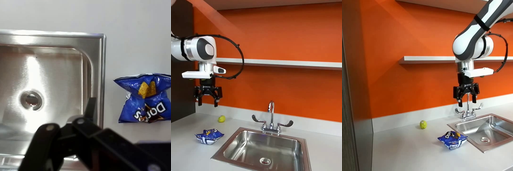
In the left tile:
| the sink near (52, 40) depth (from camera) (metres) | 0.399 |
| pixel (151, 64) depth beyond pixel (30, 158) (metres) | 0.286 |
| the blue packet near (147, 99) depth value (metres) | 0.353 |
| camera range to pixel (165, 30) (metres) | 0.349 |
| camera range to pixel (11, 12) (metres) | 0.401 |
| pixel (123, 118) depth from viewpoint (metres) | 0.393 |
| foreground pick, pixel (104, 110) vs pixel (80, 90) | pixel (104, 110) |
